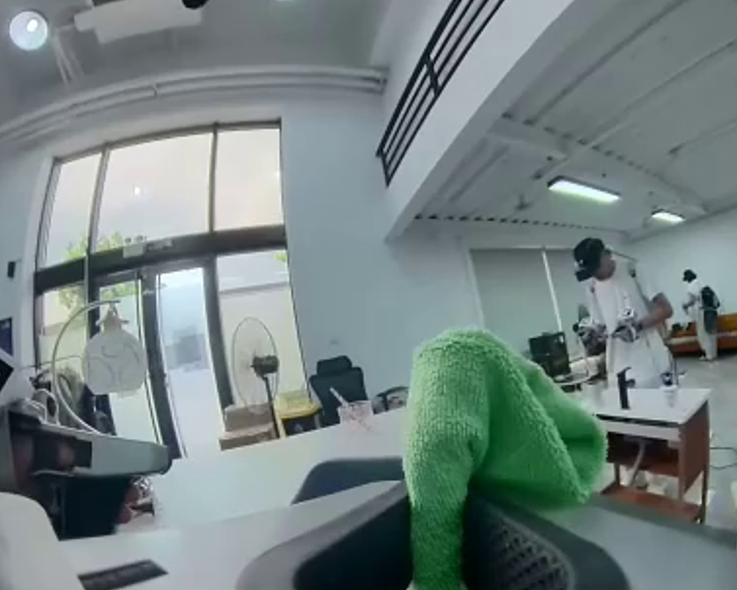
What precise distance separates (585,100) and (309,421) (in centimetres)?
375.9

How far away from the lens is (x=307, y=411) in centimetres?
283.4

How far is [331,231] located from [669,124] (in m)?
3.828

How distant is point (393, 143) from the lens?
355.1 cm

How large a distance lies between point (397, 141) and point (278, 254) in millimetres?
1974

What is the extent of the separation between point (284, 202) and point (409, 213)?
61.97 inches

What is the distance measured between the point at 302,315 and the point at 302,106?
9.722 feet

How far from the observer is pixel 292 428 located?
110.32 inches

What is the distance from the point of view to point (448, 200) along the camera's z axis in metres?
3.405

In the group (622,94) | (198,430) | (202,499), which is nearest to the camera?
(202,499)

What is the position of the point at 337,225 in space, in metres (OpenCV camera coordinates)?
(-0.394, -0.851, 3.710)

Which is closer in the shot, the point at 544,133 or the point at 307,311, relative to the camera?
the point at 544,133

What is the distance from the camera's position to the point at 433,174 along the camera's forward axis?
7.953 ft

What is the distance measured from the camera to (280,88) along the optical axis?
3.845m

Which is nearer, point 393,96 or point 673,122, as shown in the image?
point 673,122

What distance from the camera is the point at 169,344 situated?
328.6 centimetres

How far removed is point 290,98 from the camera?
3.997m

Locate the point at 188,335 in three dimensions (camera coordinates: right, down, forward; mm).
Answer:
(-2130, 415, 3360)

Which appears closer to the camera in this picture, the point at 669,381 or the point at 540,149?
the point at 669,381

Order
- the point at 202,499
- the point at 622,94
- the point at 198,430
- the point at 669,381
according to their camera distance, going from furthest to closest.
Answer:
1. the point at 198,430
2. the point at 622,94
3. the point at 669,381
4. the point at 202,499

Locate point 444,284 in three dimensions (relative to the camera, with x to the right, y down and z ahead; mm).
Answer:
(988, -154, 3808)

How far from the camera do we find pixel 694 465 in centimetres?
63.1

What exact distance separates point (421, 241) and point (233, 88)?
3.316 m
